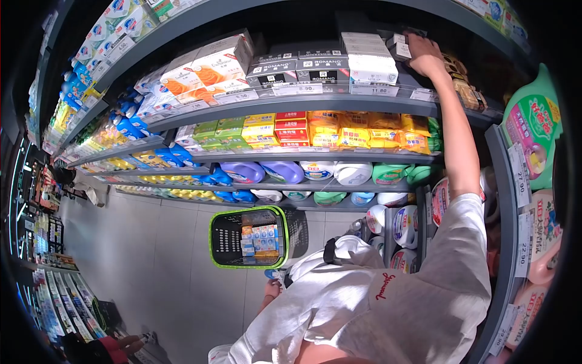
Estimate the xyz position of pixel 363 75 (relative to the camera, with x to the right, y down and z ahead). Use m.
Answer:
(0.151, -0.196, 0.285)

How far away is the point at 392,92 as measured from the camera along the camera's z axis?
30.2 cm

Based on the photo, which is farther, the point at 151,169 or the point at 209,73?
the point at 151,169

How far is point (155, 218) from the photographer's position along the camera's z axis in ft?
5.566

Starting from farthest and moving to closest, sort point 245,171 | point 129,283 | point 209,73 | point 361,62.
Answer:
point 129,283 → point 245,171 → point 209,73 → point 361,62

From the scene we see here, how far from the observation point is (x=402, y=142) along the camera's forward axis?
48.6 cm

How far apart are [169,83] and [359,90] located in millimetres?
415

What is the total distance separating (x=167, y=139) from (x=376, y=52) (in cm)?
70.5

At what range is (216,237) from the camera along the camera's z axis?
1.162m

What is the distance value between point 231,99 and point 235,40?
14.0cm

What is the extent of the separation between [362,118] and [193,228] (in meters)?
1.680

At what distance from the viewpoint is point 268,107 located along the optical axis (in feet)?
1.649

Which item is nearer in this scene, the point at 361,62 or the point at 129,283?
the point at 361,62

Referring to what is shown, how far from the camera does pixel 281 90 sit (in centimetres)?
35.2

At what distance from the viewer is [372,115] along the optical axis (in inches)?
20.28

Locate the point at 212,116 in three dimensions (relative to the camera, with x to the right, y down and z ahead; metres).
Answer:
(-0.242, -0.220, 0.582)

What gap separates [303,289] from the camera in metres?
0.367

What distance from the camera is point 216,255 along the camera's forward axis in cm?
110.4

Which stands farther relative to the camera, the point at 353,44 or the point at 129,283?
the point at 129,283

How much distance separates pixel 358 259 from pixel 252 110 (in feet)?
1.735

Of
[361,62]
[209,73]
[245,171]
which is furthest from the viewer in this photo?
[245,171]

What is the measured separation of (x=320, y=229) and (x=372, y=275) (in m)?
1.167

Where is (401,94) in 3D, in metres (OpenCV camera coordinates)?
(0.257, -0.186, 0.311)
